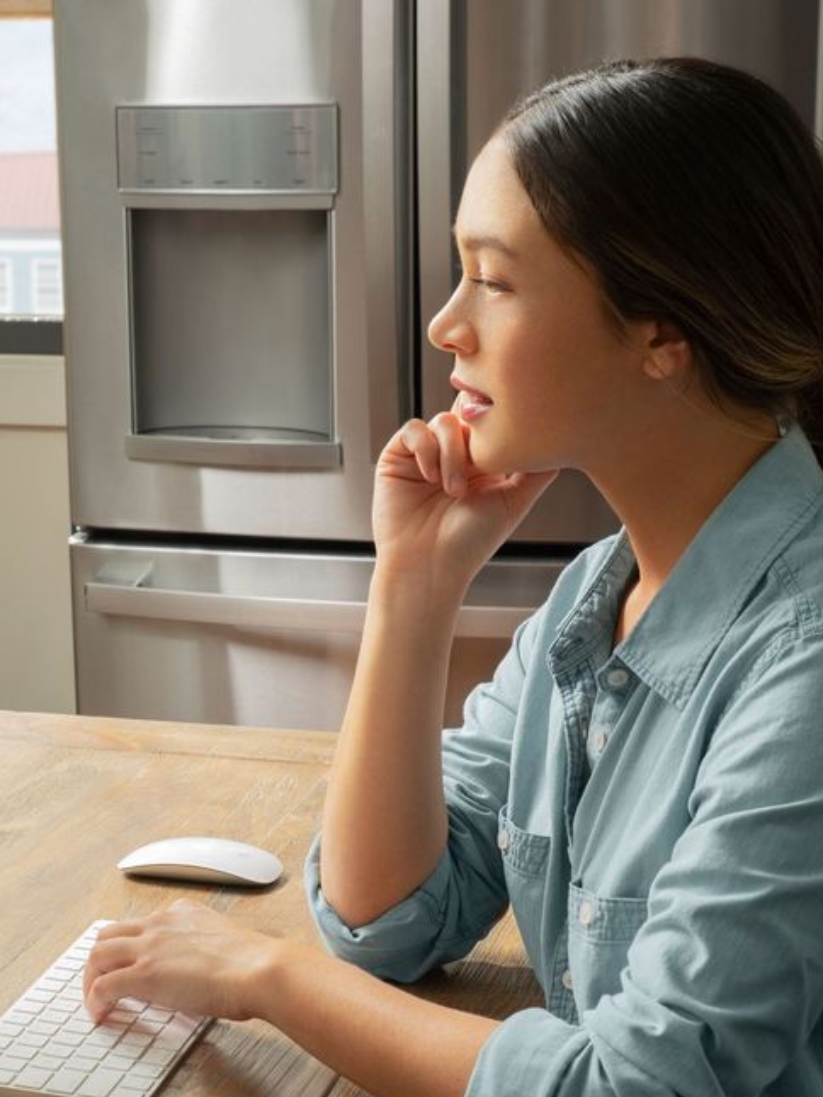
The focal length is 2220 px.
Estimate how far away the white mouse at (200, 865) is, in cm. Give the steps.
Endpoints: (118, 861), (285, 876)
Physical size ≈ 12.0 cm
Size in the image = sqrt((285 - 118)^2 + (876 - 861)^2) = 168 px
Depth = focal length * physical size / size in the image = 2220 * 12.0 / 168 = 158.6 cm
